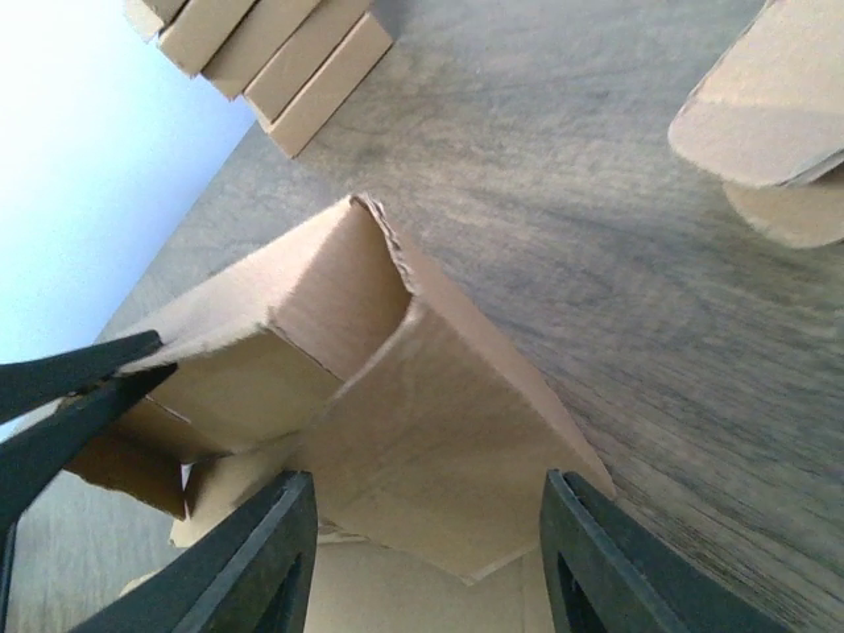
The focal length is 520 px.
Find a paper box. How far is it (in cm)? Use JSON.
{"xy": [367, 42], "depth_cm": 43.1}
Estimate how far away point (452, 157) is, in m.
0.286
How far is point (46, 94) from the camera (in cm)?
56.0
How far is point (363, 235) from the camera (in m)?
0.127
